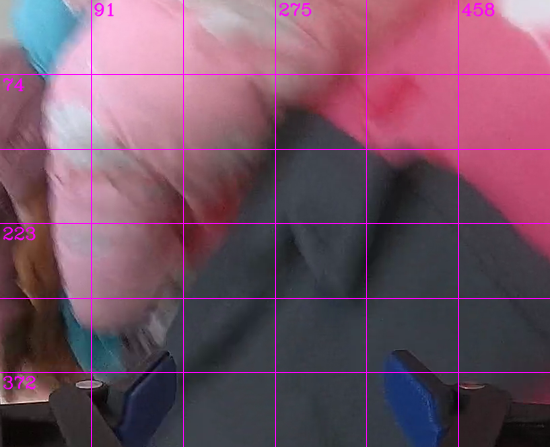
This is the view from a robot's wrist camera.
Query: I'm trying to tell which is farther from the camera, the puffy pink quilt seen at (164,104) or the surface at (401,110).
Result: puffy pink quilt seen at (164,104)
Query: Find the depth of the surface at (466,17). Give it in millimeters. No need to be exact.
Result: 298
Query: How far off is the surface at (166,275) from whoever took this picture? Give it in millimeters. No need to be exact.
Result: 509
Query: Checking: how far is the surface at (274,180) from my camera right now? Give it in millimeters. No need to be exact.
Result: 409
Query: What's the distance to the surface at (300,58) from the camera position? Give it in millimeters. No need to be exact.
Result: 374
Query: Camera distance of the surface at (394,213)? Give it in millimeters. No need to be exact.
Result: 260
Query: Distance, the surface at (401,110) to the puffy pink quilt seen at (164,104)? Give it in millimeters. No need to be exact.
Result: 182
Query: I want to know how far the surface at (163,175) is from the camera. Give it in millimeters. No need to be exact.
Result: 429
